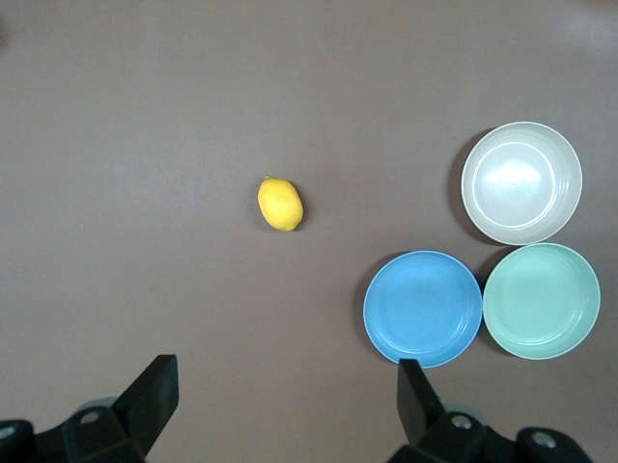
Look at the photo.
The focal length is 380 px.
[request] Range to the spot at pixel x=293, y=203?
[reply] It's 56.7 cm away.
[request] what is distance of the spot at pixel x=401, y=233 to the camera
[reply] Estimated at 62.5 cm.
[request] 40 cm: is the spot at pixel x=389, y=183 farther than that from the camera? Answer yes or no.
[reply] yes
[request] How far away does the spot at pixel x=99, y=241 sit from the point where this was shot?
[reply] About 61.8 cm.
[request] I want to know how far the spot at pixel x=303, y=111 is from the camera.
[reply] Around 60.8 cm.
